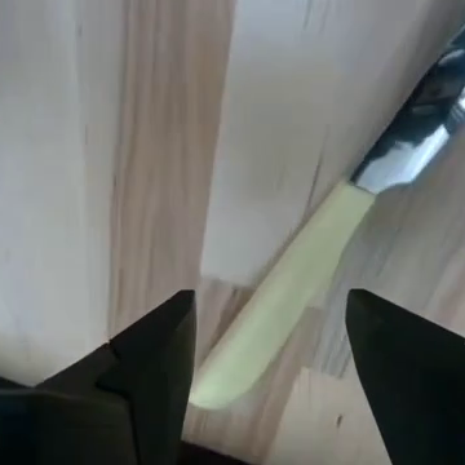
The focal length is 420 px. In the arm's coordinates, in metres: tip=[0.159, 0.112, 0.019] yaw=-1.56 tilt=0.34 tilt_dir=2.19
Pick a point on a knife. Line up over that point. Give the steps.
Knife: at (335, 246)
Spot straight below the gripper: (291, 251)
Gap right in the picture ≈ 0.013 m
Gap up in the picture ≈ 0.005 m
Picture right, in the arm's axes = (cos(yaw), sin(yaw)) = (cos(-1.56), sin(-1.56)) = (0.011, -1.000)
Picture up, in the arm's axes = (-sin(yaw), cos(yaw)) = (1.000, 0.011)
Move = gap right × picture right + gap up × picture up = 0.013 × (0.011, -1.000) + 0.005 × (1.000, 0.011) = (0.005, -0.013) m
Goal = tip + move = (0.159, 0.112) + (0.005, -0.013) = (0.164, 0.099) m
Length of the move = √(0.005² + (-0.013)²) = 0.014 m
Lined up already (within 0.02 m)? 0.014 < 0.02, so yes
